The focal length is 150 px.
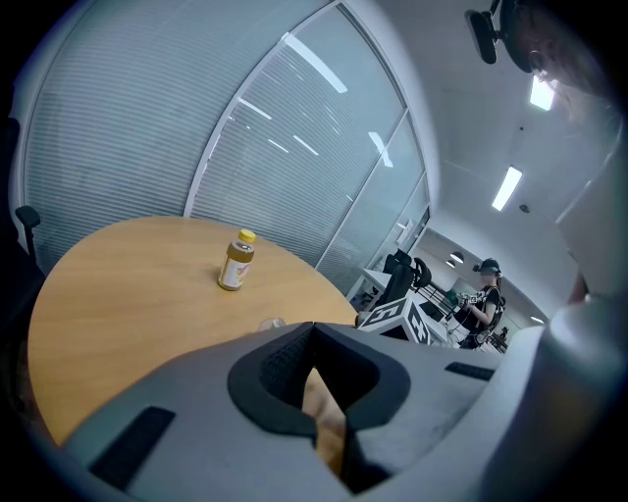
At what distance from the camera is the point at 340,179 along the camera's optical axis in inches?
41.09

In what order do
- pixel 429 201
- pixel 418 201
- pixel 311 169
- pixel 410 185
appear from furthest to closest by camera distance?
pixel 429 201, pixel 418 201, pixel 410 185, pixel 311 169

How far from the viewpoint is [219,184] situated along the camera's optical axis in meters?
0.63

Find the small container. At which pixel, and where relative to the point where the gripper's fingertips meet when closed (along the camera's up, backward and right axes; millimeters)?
[272,323], offset (-78, -142, -84)

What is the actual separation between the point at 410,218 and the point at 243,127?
8.792 ft

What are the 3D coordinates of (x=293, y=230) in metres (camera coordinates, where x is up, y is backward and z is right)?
(0.154, -1.058, -0.144)

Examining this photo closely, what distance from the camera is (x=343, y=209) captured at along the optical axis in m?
1.24

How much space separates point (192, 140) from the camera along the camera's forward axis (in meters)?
0.44

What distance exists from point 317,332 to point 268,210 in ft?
2.86

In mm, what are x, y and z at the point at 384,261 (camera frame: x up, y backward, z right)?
(-169, -2558, 1284)

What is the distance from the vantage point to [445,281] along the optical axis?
345.4 centimetres

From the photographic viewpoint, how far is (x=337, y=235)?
4.499 ft

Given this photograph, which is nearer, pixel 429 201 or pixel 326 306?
pixel 326 306

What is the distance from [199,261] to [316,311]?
41.9cm

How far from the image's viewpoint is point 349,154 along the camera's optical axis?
0.95 m

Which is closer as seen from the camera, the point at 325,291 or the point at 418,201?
the point at 325,291

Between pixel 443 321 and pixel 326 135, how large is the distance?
204.7 cm

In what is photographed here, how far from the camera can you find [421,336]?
5.07 inches
